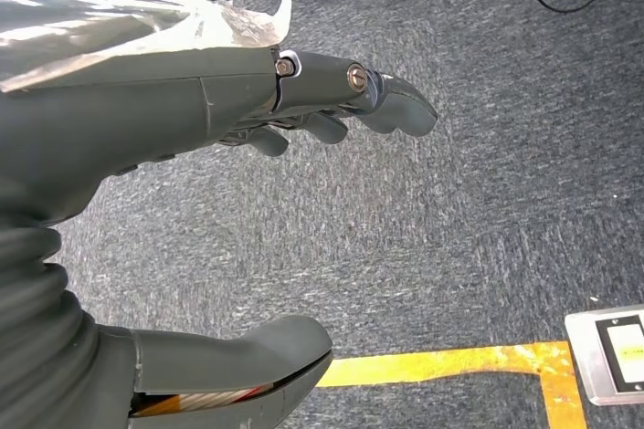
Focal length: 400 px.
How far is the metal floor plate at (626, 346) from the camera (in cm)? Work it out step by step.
Actual size ~ 12.3 cm
Edge pixels: (625, 306), (638, 402)
Apparent size = sqrt((638 - 625)**2 + (402 - 306)**2) = 97 px
Distance = focal length * actual size / apparent size = 400 * 12.3 / 97 = 50.7 cm
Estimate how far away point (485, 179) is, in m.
0.68
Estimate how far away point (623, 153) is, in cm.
60.7
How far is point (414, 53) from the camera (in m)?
0.84
